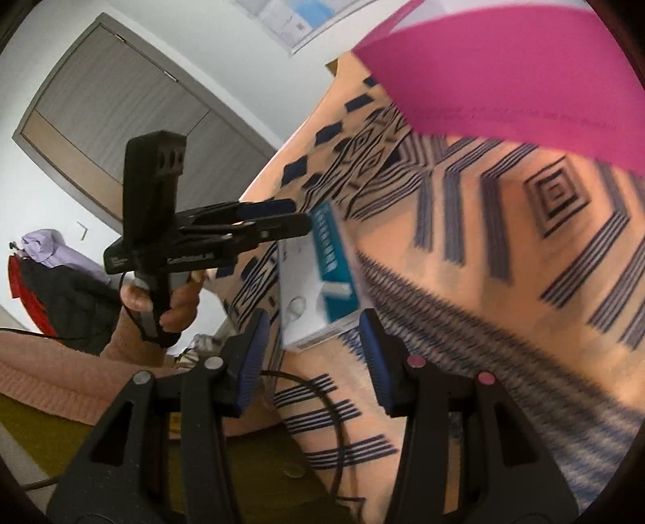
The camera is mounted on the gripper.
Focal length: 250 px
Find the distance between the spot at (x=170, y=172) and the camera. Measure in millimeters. 172 millimetres.
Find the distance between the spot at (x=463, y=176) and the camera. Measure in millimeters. 148 millimetres.
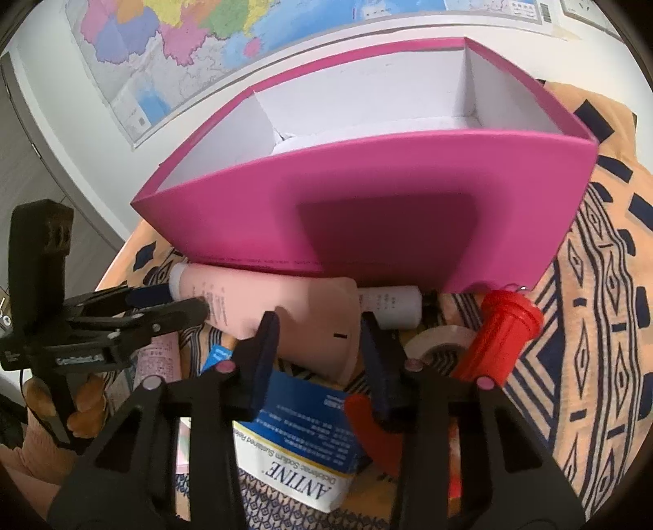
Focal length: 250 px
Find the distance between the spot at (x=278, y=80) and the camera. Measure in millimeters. 268 millimetres.
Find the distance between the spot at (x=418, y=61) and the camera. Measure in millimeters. 197 millimetres.
